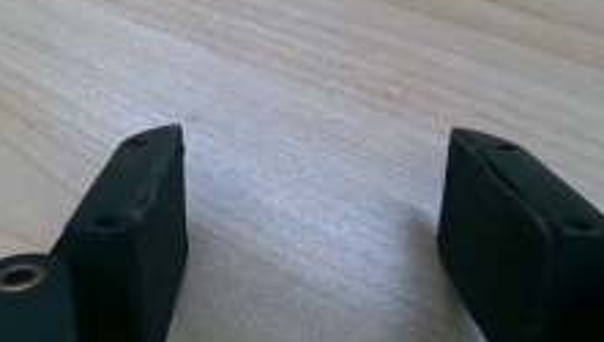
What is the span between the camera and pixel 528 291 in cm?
7.3

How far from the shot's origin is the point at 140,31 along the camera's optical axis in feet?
0.43

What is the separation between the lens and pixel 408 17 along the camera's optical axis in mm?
137

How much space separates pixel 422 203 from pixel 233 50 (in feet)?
0.17

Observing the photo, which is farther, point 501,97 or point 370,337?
point 501,97

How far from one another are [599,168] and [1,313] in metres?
0.11

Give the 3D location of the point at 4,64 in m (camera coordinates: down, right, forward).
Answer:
(-0.023, -0.065, 0.124)

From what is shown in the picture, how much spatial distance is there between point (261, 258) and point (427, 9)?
0.07 metres

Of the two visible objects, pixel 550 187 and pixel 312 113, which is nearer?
pixel 550 187

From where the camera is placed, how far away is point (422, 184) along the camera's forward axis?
11.6cm

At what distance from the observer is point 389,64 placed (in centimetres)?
13.0

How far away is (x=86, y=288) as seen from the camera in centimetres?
6.8

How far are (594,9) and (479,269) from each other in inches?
3.48

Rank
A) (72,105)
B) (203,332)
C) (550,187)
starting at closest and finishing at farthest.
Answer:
(550,187) < (203,332) < (72,105)

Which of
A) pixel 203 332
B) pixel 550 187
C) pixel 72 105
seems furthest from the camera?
pixel 72 105

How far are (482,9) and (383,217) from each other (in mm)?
60

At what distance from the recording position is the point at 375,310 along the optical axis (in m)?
0.10

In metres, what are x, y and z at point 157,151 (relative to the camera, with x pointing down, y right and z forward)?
(-0.003, -0.021, 0.084)

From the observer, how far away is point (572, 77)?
0.13 metres

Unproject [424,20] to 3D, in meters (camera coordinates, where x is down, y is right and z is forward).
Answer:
(-0.034, 0.028, 0.137)

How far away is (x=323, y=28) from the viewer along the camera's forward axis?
134 millimetres

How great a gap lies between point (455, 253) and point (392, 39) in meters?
0.06

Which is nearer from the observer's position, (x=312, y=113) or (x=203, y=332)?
(x=203, y=332)
